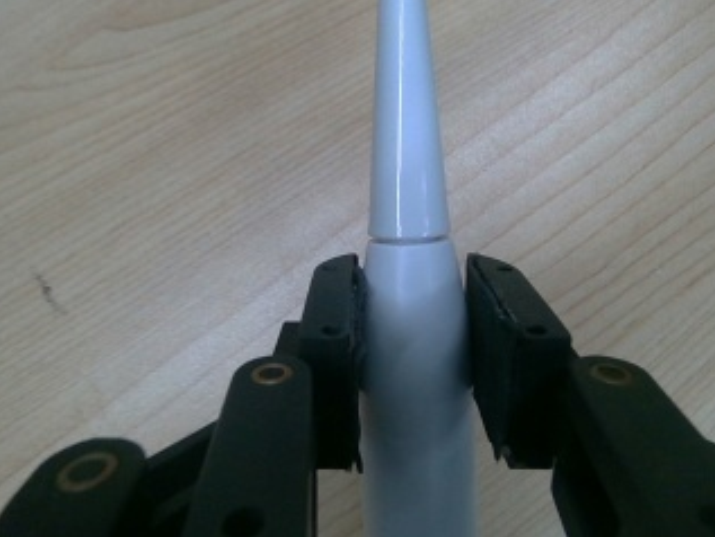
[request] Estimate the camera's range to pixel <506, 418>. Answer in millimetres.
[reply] 77 mm from the camera.
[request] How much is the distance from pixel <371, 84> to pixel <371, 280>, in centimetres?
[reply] Just about 9.1 cm.
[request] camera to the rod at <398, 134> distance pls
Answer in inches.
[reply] It's roughly 3.4 in from the lens.
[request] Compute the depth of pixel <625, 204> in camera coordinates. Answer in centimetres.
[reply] Close to 15.0 cm.
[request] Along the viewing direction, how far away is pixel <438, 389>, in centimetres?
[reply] Somewhere near 8.9 cm.
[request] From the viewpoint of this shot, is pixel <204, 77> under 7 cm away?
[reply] no
